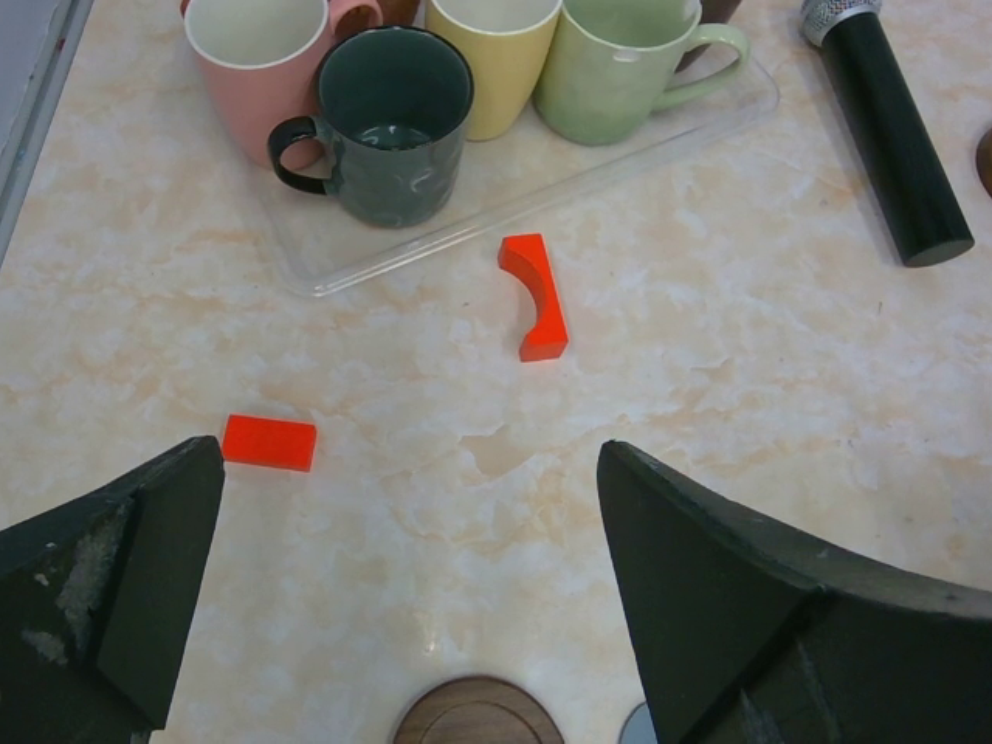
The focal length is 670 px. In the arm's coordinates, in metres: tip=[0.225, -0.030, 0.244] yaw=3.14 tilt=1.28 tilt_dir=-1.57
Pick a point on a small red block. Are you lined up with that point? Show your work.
Small red block: pixel (268, 442)
Where the gripper would land if lowered vertically: (399, 581)
Offset right in the image: about -0.075 m
Offset up in the image: about 0.074 m
Image right, in the arm's axes = (cos(yaw), sin(yaw)) = (cos(3.14), sin(3.14)) = (-1.000, 0.002)
Image up, in the arm's axes = (-sin(yaw), cos(yaw)) = (-0.002, -1.000)
Move = offset right * image right + offset up * image up = -0.075 * (-1.000, 0.002) + 0.074 * (-0.002, -1.000) = (0.075, -0.074) m
Target = tip + move = (0.225, -0.030) + (0.075, -0.074) = (0.300, -0.104) m
Length of the move = sqrt(0.075^2 + (-0.074)^2) = 0.105 m
Lined up (within 0.02 m)? 0.105 >= 0.02, so no
